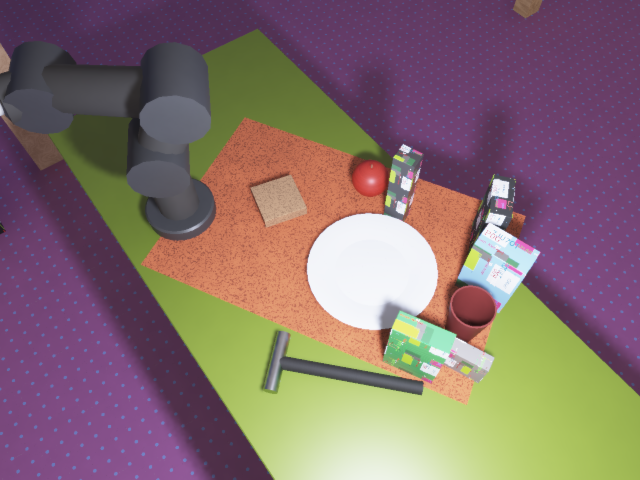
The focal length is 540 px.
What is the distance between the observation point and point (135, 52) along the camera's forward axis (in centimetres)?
231.4

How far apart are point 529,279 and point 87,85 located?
1.424 m

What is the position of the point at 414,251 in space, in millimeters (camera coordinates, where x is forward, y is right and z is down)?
(1106, 195, 24)

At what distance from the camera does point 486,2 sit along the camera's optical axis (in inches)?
97.40

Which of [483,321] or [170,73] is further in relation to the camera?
[483,321]

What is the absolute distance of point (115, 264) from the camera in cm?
179.7

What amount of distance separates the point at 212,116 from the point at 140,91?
0.466 m

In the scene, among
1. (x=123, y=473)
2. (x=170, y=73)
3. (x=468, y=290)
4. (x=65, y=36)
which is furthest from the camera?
(x=65, y=36)

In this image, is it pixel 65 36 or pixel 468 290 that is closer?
pixel 468 290

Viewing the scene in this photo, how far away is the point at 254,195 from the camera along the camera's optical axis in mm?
1163

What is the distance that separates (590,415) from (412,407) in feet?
1.035

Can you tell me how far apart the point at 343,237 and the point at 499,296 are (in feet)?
1.086

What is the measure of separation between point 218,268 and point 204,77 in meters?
0.392

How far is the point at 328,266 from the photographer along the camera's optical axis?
1.094 meters

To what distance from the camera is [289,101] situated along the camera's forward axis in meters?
1.337

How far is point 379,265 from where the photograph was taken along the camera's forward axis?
109.8 centimetres

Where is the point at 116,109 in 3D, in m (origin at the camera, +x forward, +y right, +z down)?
(0.896, -0.334, -0.214)

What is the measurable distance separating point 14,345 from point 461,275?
1.374 m

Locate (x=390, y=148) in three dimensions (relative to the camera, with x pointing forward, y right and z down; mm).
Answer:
(2039, 268, -346)

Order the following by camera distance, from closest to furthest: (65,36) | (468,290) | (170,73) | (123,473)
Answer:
(170,73), (468,290), (123,473), (65,36)

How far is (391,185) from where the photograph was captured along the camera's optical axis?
1060 millimetres

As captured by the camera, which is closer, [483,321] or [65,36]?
[483,321]

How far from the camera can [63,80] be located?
0.911 meters
